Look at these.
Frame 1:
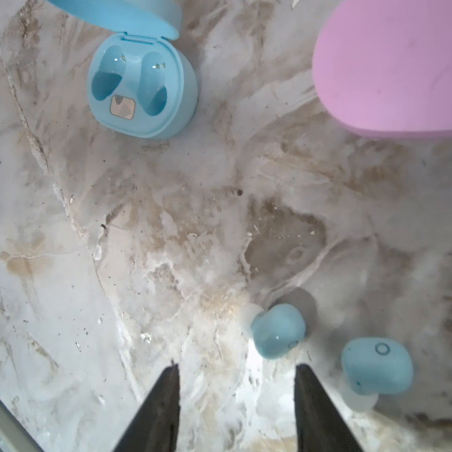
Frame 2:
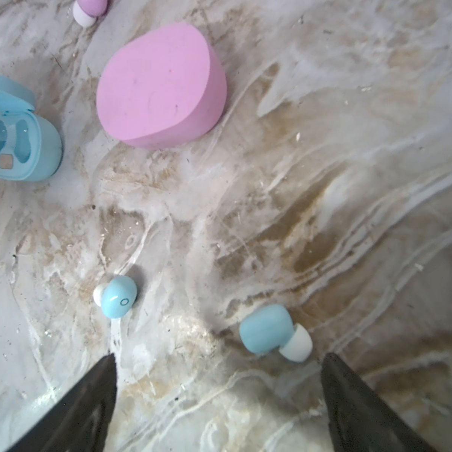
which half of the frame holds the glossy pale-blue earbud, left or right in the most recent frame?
left
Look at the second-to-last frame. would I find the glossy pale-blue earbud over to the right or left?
right
